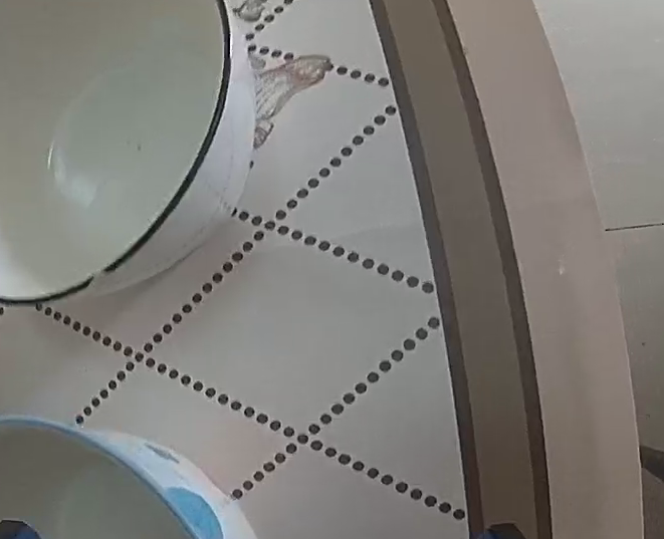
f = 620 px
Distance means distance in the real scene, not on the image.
point [258, 199] / point [273, 373] distance: 55 mm
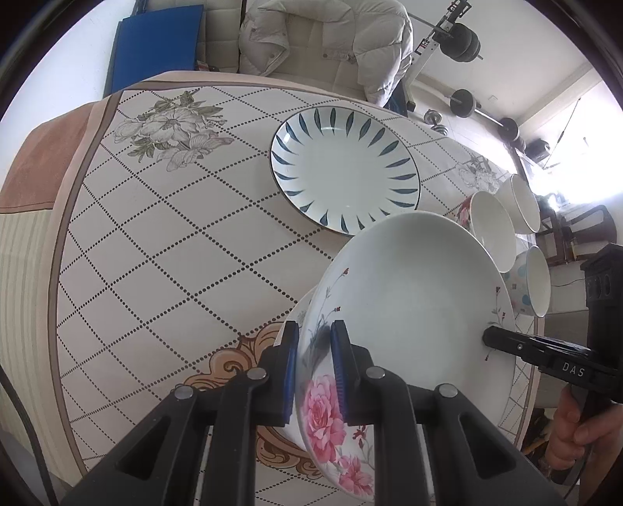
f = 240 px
point [279, 216] / point [388, 158] distance: 163 mm
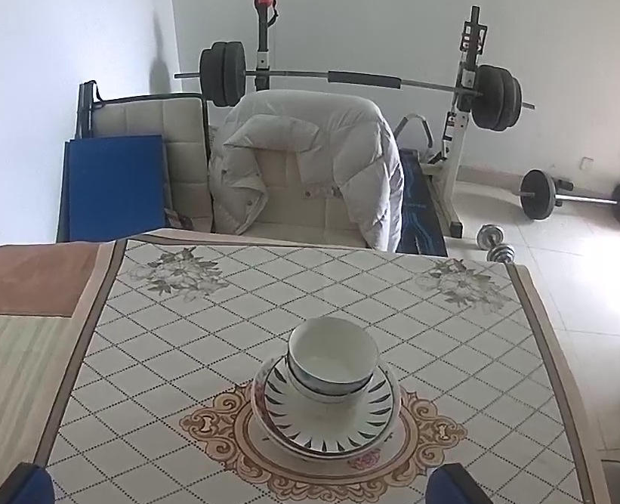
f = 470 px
point [51, 96] / point [222, 433] distance: 1053 mm
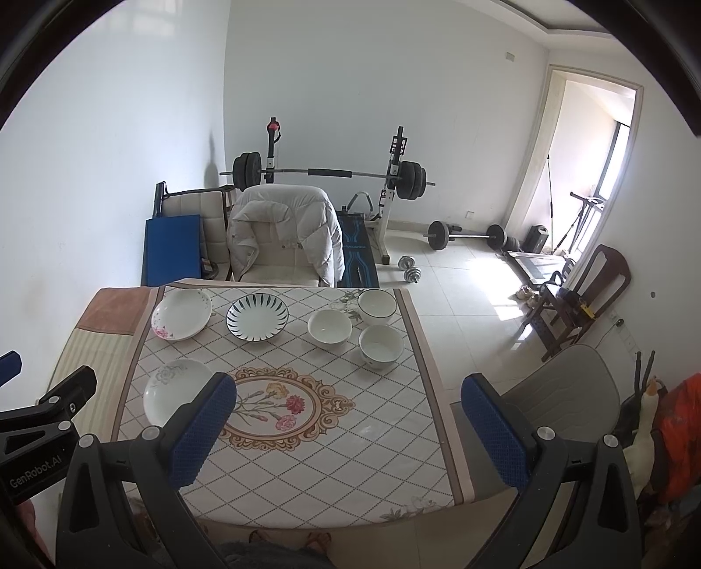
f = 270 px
point [431, 99] / point [262, 158] distance: 1538 mm
